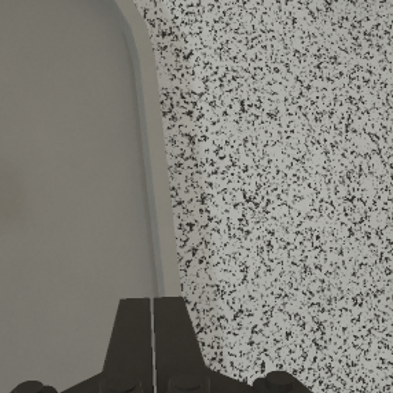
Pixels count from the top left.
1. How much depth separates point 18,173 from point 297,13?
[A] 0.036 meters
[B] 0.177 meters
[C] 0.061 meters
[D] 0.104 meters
C
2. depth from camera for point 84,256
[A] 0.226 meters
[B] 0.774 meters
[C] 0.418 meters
A
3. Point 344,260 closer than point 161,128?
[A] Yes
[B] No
B
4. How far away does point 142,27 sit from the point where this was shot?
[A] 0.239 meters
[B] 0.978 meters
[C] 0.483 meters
A
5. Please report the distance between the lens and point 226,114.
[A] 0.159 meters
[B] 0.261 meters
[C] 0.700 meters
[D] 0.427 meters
B
